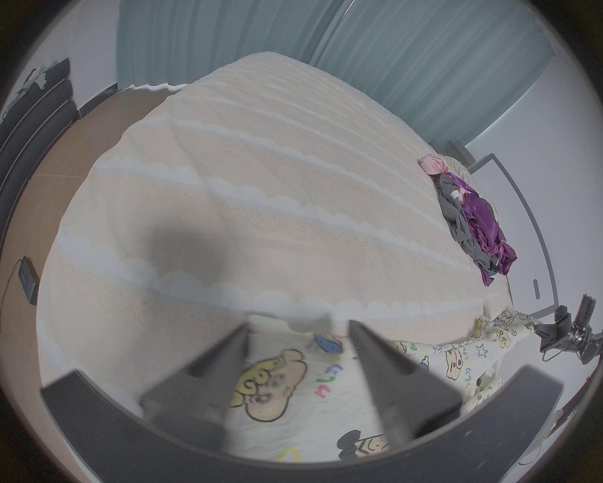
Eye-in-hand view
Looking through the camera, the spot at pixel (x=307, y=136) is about 19.1 cm away.
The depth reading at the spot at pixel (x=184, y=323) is 7.0 cm.
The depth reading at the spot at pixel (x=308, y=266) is 11.3 cm.
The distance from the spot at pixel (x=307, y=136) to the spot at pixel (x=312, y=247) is 15.7 cm.
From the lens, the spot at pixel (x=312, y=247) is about 12.1 cm away.
